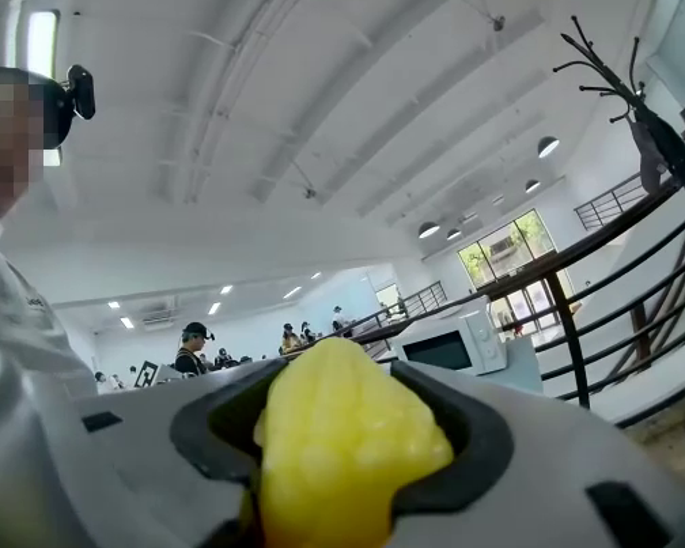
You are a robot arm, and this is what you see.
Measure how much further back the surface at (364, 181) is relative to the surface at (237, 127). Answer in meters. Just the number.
2.32
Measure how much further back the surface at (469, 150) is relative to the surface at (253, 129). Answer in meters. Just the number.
1.96
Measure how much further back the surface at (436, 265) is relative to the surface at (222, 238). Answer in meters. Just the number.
4.31
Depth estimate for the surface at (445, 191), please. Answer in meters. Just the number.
5.44
